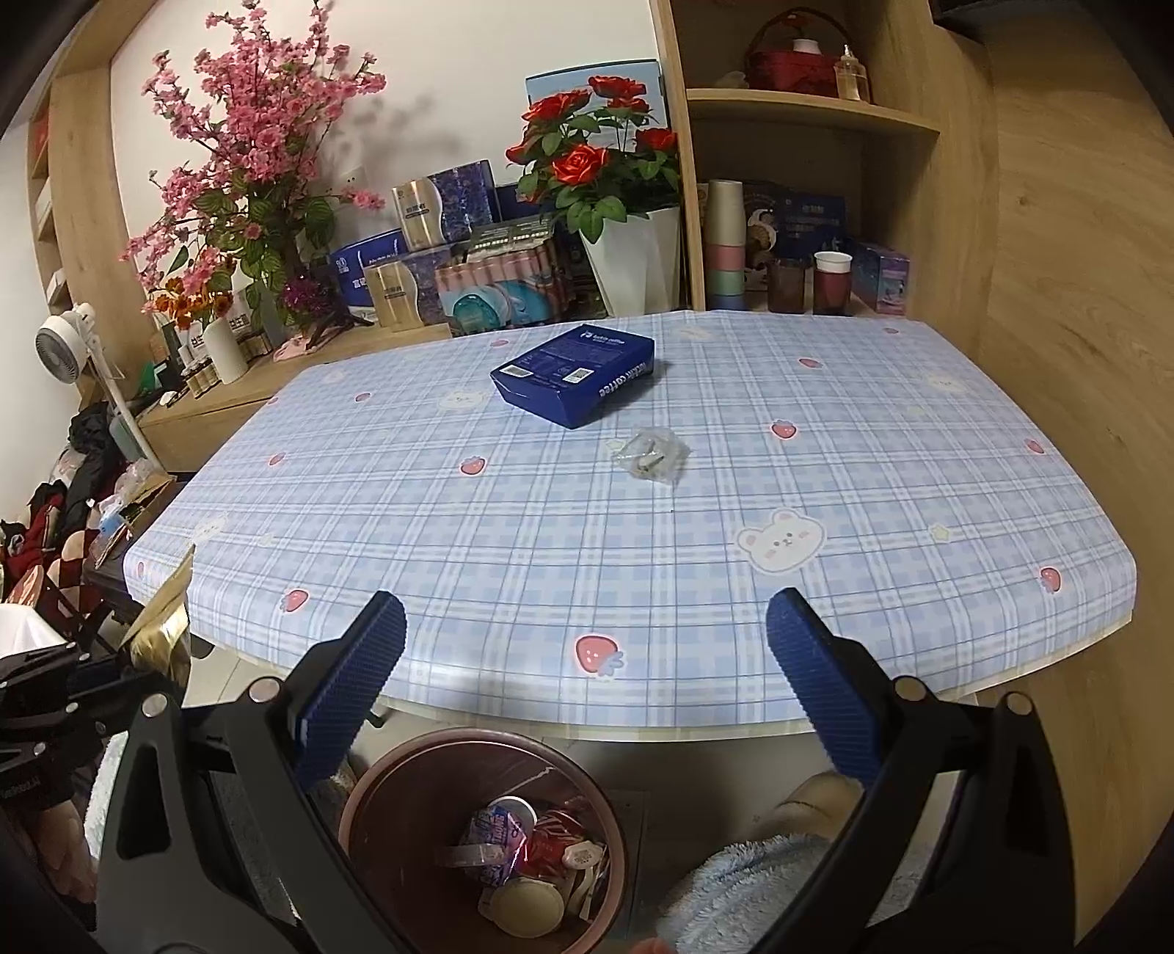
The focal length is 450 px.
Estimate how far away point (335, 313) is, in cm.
104.1
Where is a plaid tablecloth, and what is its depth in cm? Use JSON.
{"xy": [660, 558], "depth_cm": 30.8}
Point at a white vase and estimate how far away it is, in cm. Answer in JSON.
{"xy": [638, 266], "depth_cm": 65.7}
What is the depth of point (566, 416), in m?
0.44
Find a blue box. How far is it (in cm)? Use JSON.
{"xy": [575, 375], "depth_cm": 45.8}
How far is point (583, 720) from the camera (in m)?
0.23
